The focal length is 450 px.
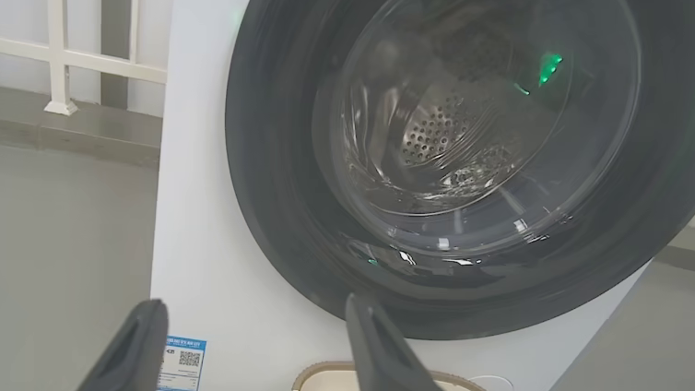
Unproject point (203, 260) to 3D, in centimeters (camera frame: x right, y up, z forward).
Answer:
(-15.4, -7.0, 47.0)

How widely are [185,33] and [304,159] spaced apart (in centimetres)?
15.2

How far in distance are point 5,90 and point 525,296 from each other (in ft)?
4.439

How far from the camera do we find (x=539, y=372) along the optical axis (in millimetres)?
669

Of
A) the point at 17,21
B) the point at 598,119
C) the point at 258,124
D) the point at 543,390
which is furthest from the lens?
the point at 17,21

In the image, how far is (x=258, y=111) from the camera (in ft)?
1.281

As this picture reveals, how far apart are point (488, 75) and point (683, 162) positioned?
0.655 ft

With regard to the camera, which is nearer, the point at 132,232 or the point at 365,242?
the point at 365,242

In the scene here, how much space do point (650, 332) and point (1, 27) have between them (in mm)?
1740

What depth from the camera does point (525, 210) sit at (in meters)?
0.547

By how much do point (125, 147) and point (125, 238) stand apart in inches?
12.75

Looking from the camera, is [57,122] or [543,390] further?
[57,122]

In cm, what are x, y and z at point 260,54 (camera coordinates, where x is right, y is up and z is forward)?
(-7.0, 11.3, 37.0)

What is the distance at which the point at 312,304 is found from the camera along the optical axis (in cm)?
52.7

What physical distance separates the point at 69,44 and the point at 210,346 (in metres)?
0.977

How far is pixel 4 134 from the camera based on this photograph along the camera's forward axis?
102.7 centimetres

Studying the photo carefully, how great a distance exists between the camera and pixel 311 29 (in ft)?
1.243

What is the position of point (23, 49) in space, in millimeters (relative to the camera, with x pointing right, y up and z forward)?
(-816, 377, 1058)

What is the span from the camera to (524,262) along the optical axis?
1.730 ft

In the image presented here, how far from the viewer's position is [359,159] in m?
0.487

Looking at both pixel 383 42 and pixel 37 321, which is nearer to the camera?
pixel 383 42

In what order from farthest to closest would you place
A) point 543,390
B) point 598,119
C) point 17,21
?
point 17,21
point 543,390
point 598,119

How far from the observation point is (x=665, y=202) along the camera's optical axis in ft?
1.646
